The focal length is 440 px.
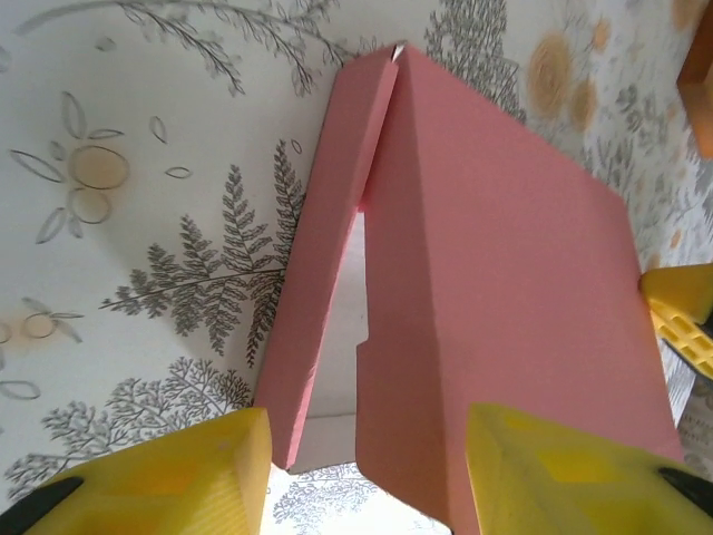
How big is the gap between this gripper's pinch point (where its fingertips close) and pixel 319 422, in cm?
9.4

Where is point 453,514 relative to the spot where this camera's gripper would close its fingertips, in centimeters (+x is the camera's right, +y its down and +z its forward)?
(1.9, 2.1, 0.2)

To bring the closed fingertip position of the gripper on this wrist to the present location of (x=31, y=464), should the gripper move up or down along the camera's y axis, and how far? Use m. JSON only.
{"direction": "down", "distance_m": 0.019}

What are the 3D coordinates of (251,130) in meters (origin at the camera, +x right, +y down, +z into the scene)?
(-0.033, -0.042, 0.133)

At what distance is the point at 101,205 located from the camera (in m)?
0.113

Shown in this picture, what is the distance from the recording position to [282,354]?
143mm

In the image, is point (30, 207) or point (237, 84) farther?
point (237, 84)

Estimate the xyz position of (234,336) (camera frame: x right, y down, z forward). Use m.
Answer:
(-0.043, 0.023, 0.147)

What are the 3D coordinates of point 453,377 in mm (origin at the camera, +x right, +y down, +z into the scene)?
(23, 27, 108)

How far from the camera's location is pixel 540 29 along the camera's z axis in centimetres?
20.8

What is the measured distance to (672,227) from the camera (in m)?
0.400

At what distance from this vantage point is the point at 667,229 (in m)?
0.394

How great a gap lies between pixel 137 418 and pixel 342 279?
8.3cm

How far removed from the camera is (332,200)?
0.134 meters

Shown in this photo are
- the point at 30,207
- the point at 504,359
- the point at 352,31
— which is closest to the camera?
the point at 30,207

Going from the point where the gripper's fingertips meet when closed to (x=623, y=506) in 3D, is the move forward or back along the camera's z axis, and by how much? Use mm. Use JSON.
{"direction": "back", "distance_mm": 35}

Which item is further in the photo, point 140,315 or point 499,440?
point 140,315

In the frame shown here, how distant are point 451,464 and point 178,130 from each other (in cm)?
11.2

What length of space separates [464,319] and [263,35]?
10.1 cm

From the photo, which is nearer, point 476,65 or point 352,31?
point 352,31

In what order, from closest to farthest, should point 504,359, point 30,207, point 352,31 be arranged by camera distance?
point 30,207, point 504,359, point 352,31

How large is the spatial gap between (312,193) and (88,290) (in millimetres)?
71

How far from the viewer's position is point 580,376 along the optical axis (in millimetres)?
158

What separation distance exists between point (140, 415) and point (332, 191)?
9.1 centimetres

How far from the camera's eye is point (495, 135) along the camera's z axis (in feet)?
0.504

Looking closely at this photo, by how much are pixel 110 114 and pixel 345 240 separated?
7.0cm

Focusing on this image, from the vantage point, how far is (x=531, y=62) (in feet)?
0.690
